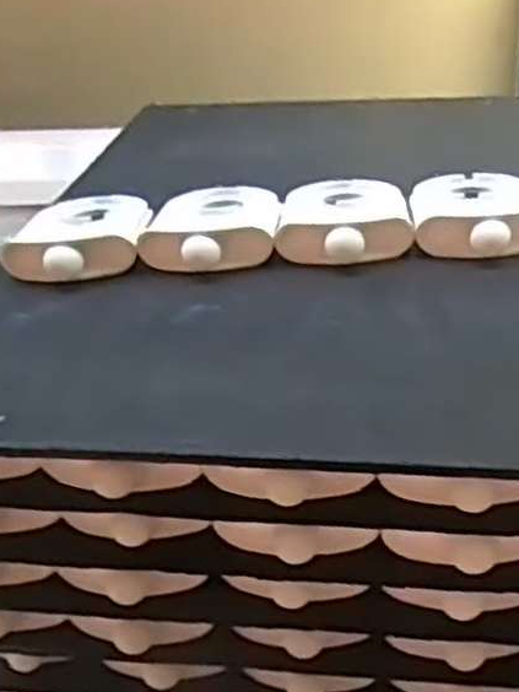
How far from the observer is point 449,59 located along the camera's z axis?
1.65 metres

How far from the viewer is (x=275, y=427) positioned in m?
0.29

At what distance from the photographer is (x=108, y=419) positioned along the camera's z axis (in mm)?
302

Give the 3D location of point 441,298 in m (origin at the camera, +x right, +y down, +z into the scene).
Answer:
(0.071, -0.018, 0.349)

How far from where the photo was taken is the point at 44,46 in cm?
206.5

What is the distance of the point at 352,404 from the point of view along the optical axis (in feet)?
0.98

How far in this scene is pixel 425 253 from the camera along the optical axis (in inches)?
15.07

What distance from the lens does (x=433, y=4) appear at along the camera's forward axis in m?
1.60

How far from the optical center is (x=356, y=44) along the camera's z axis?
5.538ft

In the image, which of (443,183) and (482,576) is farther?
(443,183)

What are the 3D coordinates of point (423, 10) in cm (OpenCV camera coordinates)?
(29.5, -59.9, 161.3)

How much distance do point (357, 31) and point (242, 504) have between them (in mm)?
1515

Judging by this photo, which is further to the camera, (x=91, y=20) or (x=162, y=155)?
(x=91, y=20)

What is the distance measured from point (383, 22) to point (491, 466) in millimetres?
1504

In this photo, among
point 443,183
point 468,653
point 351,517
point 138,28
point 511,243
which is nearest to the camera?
point 351,517

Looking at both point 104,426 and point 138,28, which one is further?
point 138,28

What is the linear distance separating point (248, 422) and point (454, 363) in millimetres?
75

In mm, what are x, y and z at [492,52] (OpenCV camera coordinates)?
(422, -531, 1626)

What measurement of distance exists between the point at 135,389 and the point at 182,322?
0.05 m

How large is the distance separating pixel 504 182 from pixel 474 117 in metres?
0.13

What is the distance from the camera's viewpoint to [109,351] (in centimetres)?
34.1

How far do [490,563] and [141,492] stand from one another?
0.12m

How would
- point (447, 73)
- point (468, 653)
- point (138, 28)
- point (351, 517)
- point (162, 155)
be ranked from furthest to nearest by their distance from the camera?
1. point (138, 28)
2. point (447, 73)
3. point (162, 155)
4. point (468, 653)
5. point (351, 517)
